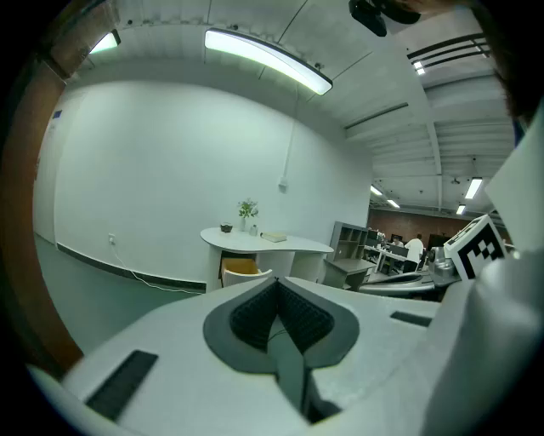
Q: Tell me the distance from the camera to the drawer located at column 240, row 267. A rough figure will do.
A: Along the camera's viewing axis, the drawer located at column 240, row 267 is 0.9 m out.
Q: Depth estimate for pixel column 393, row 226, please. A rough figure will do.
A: Along the camera's viewing axis, pixel column 393, row 226 is 4.6 m out.
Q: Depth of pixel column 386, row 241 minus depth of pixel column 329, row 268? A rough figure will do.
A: Along the depth axis, pixel column 386, row 241 lies beyond pixel column 329, row 268 by 1.8 m.
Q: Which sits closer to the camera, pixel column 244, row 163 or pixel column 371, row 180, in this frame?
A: Between pixel column 244, row 163 and pixel column 371, row 180, the one that comes first in depth is pixel column 244, row 163.
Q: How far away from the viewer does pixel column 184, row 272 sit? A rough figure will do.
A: The distance between the camera and pixel column 184, row 272 comes out to 1.1 m.
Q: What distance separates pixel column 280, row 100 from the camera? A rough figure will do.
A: The depth at pixel column 280, row 100 is 1.3 m.
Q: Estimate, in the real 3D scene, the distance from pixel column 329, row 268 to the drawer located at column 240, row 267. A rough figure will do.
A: Pixel column 329, row 268 and the drawer located at column 240, row 267 are 1.5 m apart.
